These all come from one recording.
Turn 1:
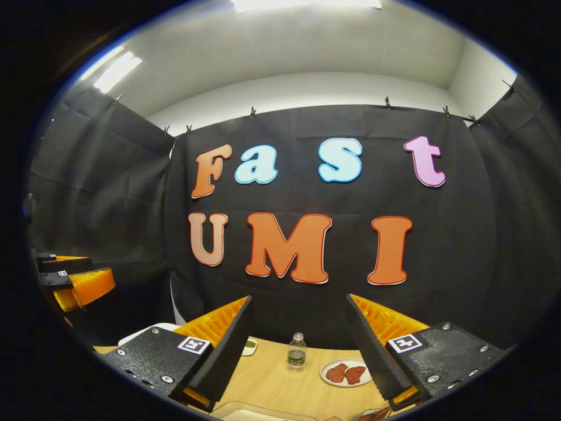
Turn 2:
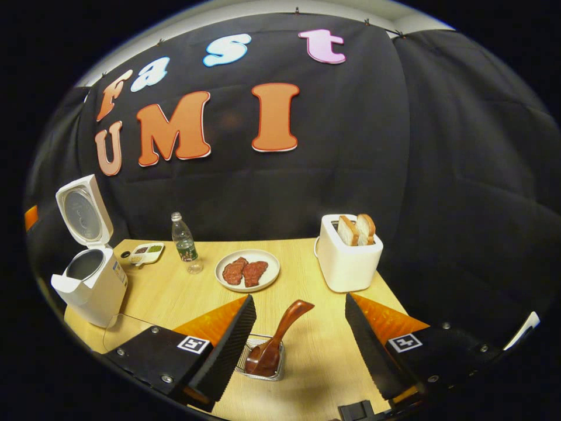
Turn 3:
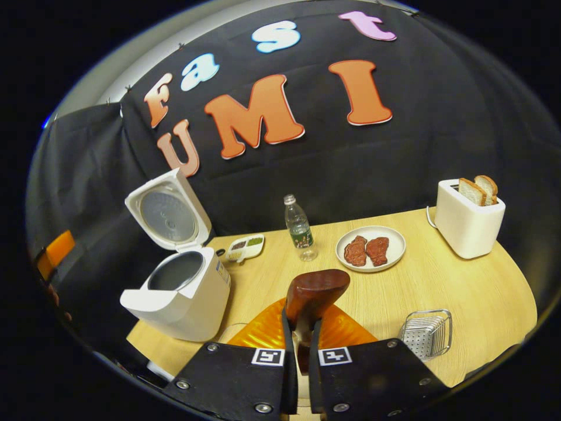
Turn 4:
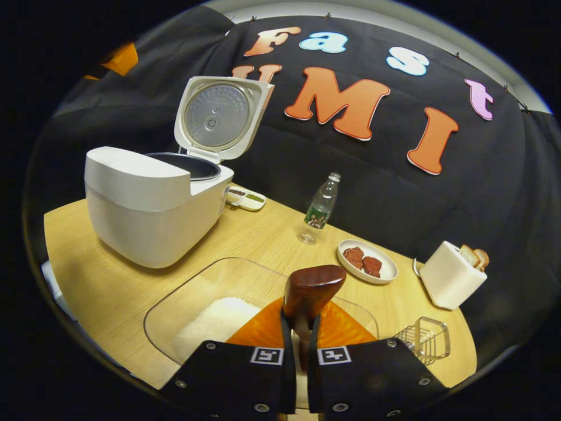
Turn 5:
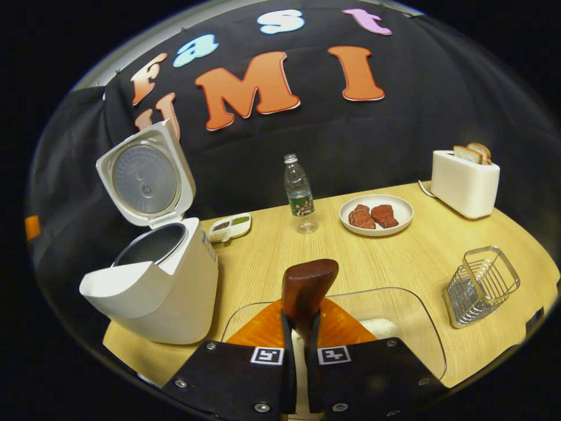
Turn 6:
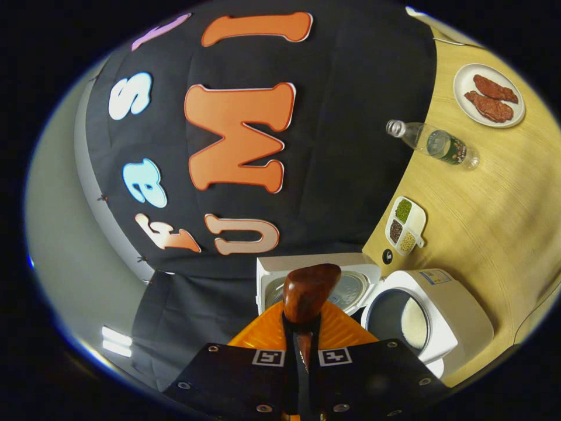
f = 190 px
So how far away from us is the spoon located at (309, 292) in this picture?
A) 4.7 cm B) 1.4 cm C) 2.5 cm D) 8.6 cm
D
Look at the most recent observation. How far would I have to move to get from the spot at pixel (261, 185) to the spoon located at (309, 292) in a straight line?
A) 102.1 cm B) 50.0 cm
B
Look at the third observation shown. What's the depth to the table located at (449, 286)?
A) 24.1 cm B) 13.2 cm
A
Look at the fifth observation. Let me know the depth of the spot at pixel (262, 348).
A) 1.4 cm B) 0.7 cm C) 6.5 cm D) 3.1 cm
C
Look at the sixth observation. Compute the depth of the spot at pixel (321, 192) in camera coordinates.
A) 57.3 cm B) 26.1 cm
A
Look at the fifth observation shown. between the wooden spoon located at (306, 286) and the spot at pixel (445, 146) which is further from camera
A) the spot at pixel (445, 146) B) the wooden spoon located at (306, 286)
A
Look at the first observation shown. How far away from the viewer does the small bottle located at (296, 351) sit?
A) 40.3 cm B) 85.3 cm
A
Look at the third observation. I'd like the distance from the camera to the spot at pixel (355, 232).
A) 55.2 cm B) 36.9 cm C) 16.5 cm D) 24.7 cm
A
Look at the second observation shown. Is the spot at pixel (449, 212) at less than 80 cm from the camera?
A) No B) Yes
B
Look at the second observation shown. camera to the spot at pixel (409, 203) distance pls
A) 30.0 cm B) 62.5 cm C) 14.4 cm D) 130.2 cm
B
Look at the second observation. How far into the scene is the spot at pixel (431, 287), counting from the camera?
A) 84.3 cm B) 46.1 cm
B
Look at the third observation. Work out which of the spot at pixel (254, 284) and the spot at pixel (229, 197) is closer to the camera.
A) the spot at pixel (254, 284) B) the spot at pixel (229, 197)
A
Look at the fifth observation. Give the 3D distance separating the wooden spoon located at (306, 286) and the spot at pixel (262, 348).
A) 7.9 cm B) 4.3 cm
B
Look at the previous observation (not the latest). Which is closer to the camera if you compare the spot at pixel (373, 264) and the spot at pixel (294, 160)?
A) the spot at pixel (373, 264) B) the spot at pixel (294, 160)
A
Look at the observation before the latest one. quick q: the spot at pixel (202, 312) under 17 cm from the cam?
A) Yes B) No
B
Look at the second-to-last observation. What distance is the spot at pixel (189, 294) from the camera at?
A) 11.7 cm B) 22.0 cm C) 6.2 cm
B
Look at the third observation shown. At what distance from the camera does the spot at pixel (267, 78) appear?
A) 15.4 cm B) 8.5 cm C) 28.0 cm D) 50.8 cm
D
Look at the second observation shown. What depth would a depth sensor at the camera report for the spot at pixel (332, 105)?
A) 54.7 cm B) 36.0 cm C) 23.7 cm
A
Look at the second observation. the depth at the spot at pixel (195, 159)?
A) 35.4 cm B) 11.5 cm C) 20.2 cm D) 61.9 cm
D
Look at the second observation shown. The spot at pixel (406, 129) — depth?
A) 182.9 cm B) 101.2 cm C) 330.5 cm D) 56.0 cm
D
